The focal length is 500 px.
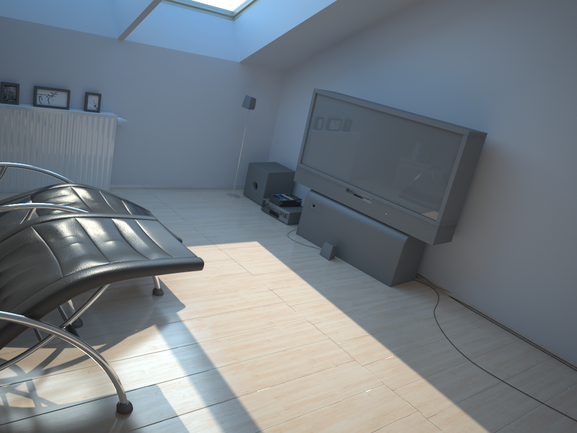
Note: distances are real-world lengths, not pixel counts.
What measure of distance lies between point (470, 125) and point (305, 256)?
1.83m

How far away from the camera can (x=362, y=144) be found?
453 centimetres

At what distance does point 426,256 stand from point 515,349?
115 centimetres

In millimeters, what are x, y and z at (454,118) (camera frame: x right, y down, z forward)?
(1440, -853, 4336)

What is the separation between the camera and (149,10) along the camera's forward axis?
169 inches

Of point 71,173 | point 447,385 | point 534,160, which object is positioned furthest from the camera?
point 71,173

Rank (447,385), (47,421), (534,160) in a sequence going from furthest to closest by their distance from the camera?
(534,160), (447,385), (47,421)

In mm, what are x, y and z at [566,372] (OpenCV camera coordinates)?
(1983, 1115, 3563)

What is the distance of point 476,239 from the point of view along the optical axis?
13.8 feet

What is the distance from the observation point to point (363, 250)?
4538 mm

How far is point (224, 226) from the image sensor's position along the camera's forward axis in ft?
16.0

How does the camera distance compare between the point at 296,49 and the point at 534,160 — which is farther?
the point at 296,49

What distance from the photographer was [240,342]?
10.0 feet

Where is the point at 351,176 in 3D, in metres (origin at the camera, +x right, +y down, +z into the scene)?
(0.58, -0.37, 4.64)

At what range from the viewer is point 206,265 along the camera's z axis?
3979 mm

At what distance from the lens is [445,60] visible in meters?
4.39

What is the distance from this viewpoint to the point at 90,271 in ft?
6.73

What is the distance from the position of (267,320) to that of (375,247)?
1.47 m

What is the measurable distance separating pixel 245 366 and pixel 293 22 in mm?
3442

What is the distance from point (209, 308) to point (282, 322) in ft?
1.64

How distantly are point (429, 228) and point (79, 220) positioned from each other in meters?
2.70

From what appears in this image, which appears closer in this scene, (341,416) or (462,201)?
(341,416)

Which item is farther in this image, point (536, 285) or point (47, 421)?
point (536, 285)
